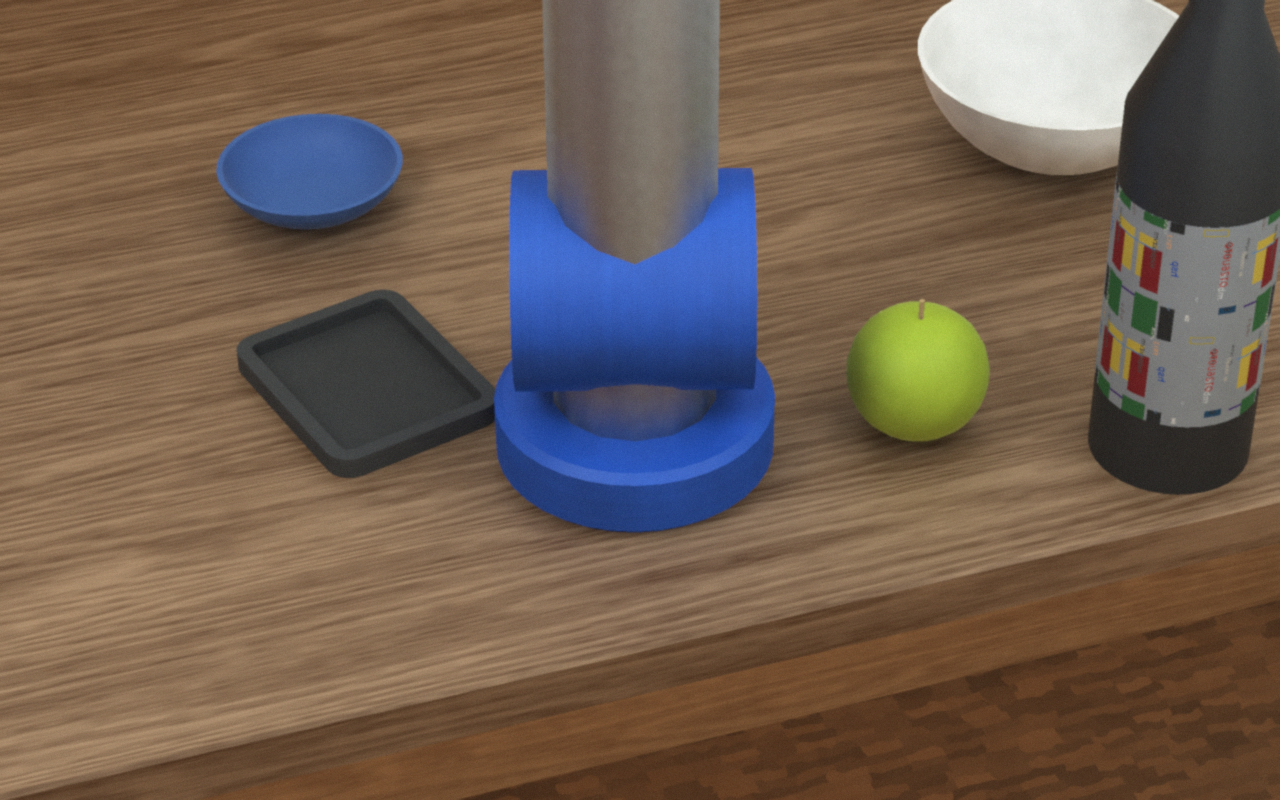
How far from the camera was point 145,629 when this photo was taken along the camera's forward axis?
1.30 m

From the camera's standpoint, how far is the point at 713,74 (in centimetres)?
126.8

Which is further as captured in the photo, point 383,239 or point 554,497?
point 383,239

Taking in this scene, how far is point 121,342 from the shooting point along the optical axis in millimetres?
1468

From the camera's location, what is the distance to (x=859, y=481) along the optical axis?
54.25 inches

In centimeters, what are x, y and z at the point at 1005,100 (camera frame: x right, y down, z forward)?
(20.2, -16.6, 163.1)

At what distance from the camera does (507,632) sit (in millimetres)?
1297

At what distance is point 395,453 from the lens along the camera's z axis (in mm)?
1388

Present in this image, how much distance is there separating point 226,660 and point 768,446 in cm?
27.1

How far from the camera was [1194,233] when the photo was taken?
1280 millimetres

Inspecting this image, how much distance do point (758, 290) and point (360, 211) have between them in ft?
0.69

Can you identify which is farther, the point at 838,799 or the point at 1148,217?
the point at 838,799

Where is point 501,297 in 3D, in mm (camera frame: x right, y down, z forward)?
(-70, -52, 1496)

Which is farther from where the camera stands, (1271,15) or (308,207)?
(1271,15)

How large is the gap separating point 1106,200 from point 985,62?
12.2 centimetres

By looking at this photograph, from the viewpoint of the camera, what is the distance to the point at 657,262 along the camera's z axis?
4.231 ft

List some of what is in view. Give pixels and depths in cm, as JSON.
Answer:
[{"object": "tray", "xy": [366, 383], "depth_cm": 143.5}]

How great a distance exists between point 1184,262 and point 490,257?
393mm
